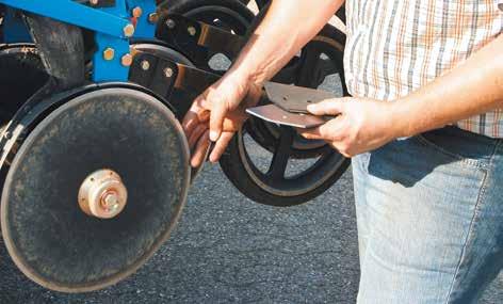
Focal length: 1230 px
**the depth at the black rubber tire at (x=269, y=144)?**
Roughly 2.25 m from the viewpoint.

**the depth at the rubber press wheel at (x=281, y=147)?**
Roughly 2.23 m from the viewpoint.

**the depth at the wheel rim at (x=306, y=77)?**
Roughly 2.24 m from the viewpoint.

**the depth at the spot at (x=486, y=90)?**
Roughly 1.51 m from the viewpoint.

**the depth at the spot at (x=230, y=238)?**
Roughly 2.66 m from the viewpoint.

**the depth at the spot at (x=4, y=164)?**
Roughly 1.66 m from the viewpoint.

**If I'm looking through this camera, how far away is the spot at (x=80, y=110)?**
Maybe 1.67 m.

